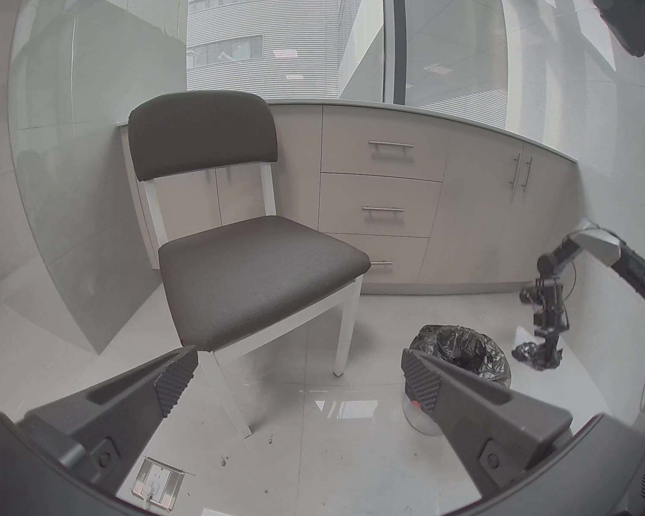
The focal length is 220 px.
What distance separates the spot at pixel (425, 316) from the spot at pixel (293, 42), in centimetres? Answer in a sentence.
The estimated distance from the spot at pixel (293, 42) to the spot at pixel (425, 316) is 150.6 centimetres.

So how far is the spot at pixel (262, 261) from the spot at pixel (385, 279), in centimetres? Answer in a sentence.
The spot at pixel (262, 261) and the spot at pixel (385, 279) sit about 67.1 centimetres from each other.

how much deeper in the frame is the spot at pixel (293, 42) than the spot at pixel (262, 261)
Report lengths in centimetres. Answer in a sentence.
The range offset of the spot at pixel (293, 42) beyond the spot at pixel (262, 261) is 43.3 centimetres.

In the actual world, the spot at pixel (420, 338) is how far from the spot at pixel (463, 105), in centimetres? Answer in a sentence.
The distance of the spot at pixel (420, 338) from the spot at pixel (463, 105) is about 124.1 centimetres.

